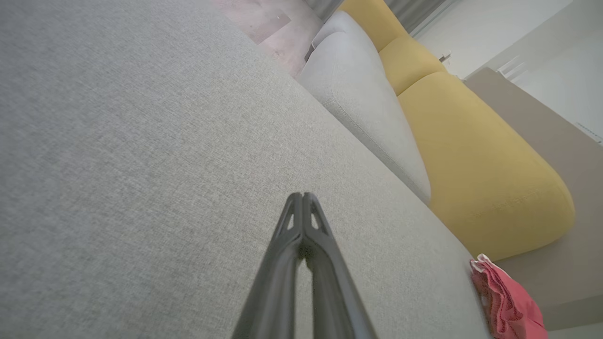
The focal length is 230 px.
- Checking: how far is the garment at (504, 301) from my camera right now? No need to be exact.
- 38 centimeters
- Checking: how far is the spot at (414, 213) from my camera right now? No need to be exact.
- 42 centimeters
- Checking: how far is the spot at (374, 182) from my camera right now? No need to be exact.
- 36 centimeters
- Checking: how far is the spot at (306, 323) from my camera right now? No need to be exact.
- 16 centimeters
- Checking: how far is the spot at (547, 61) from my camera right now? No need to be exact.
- 145 centimeters
